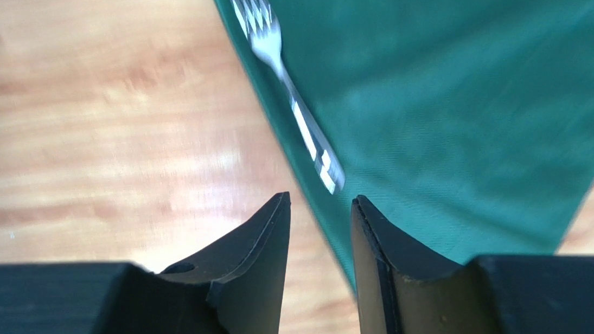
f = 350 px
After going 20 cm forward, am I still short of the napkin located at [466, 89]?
No
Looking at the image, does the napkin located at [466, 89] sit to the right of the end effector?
Yes
